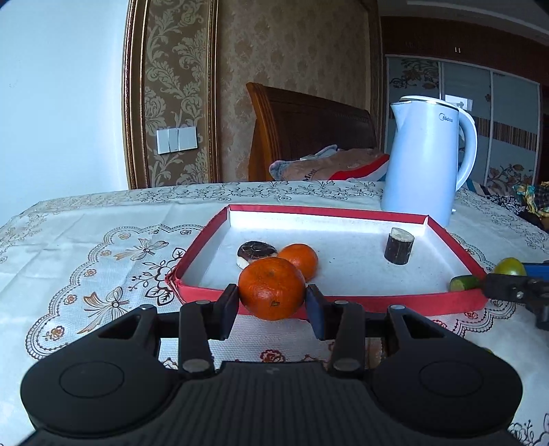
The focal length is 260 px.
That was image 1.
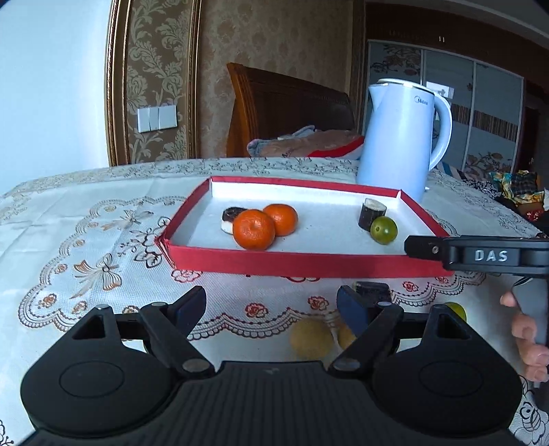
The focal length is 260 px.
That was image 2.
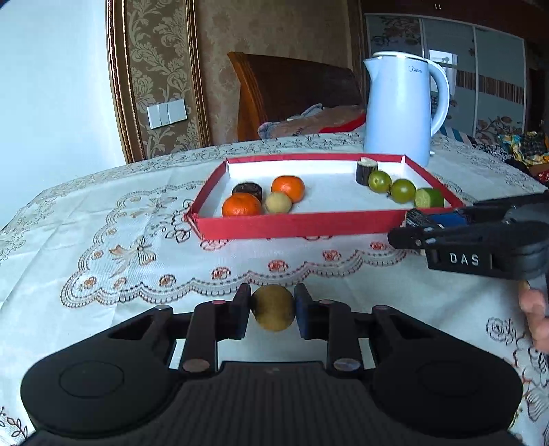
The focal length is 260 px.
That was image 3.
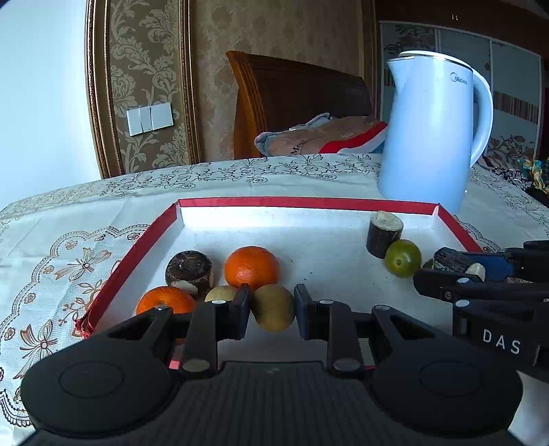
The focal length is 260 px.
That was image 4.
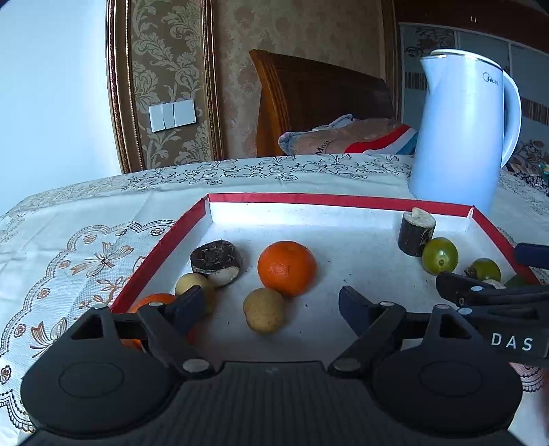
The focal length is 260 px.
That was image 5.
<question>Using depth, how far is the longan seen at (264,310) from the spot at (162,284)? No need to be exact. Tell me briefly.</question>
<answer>Roughly 91 millimetres in a straight line.</answer>
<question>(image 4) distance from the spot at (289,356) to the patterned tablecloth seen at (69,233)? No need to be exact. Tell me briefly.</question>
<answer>346 millimetres or so.</answer>
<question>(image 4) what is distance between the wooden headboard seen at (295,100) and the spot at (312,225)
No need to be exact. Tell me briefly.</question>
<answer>Somewhere around 1216 millimetres.</answer>
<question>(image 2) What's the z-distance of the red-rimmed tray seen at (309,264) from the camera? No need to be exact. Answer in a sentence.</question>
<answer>The depth is 228 millimetres.</answer>
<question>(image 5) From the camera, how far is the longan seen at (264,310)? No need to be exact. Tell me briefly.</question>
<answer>About 150 millimetres.</answer>
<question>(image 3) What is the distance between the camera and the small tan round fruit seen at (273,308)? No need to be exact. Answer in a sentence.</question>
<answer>I'd estimate 131 millimetres.</answer>
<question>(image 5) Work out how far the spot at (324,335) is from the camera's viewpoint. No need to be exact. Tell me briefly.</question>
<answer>156 millimetres or so.</answer>
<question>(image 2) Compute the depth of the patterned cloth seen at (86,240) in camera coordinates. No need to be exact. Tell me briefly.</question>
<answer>266 millimetres, roughly.</answer>
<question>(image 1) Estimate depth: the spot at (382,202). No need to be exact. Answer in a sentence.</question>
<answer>I'd say 475 millimetres.</answer>
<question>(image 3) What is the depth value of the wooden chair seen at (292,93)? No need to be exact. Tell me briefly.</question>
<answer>Roughly 1410 millimetres from the viewpoint.</answer>
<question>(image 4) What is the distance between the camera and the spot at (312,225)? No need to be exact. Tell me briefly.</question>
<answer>About 285 millimetres.</answer>
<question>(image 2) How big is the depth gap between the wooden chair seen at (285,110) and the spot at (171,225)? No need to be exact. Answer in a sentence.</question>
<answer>It's 1181 millimetres deeper.</answer>
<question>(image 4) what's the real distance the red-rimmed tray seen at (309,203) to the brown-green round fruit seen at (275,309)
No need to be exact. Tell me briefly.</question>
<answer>About 168 millimetres, straight-line.</answer>
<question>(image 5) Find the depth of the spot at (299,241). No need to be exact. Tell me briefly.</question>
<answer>Maybe 248 millimetres.</answer>
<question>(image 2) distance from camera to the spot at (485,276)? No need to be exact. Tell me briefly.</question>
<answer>Roughly 242 millimetres.</answer>
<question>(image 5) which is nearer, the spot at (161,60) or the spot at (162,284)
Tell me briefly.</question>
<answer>The spot at (162,284), it seems.</answer>
